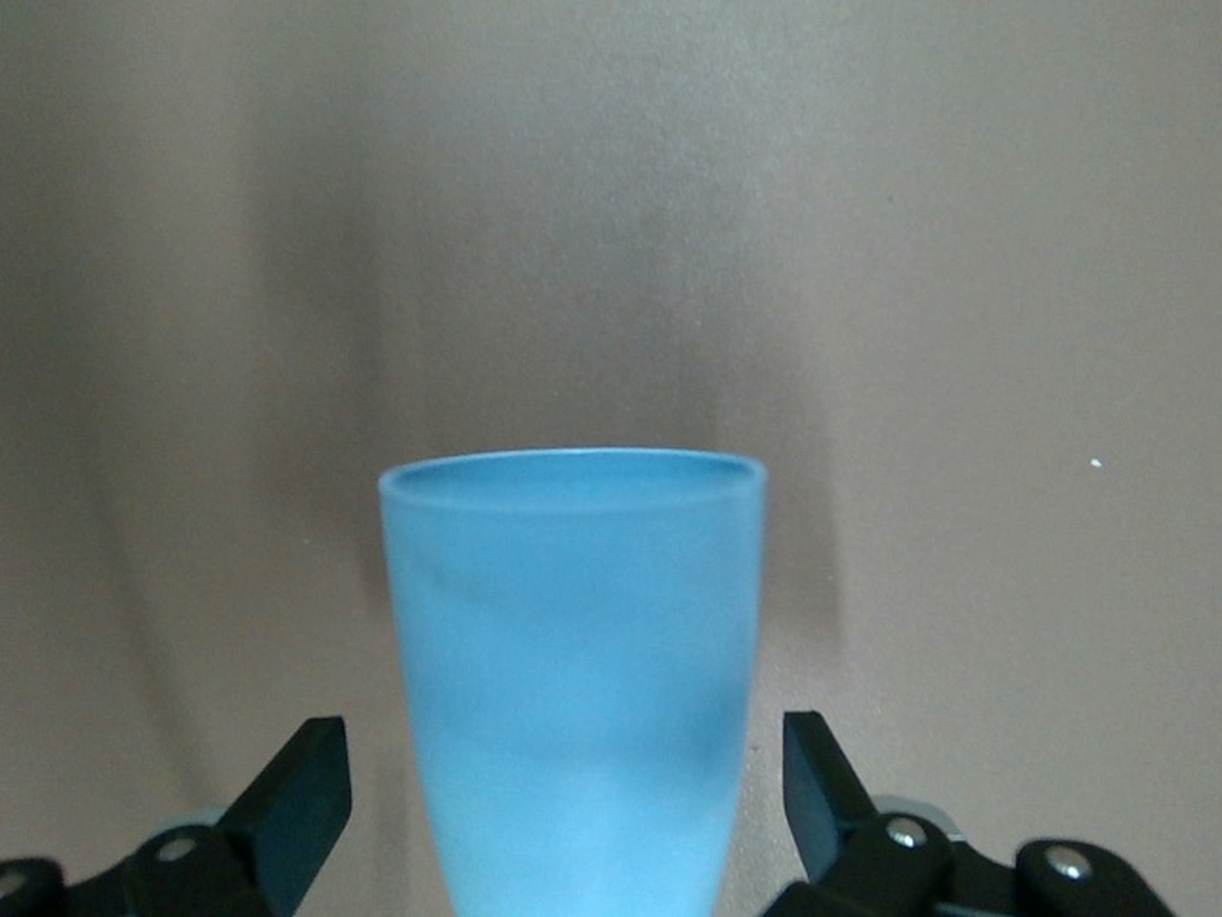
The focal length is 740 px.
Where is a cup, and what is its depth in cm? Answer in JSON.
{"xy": [575, 587], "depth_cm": 13.0}
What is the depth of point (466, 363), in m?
0.198
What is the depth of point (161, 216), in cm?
20.8
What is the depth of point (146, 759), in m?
0.199
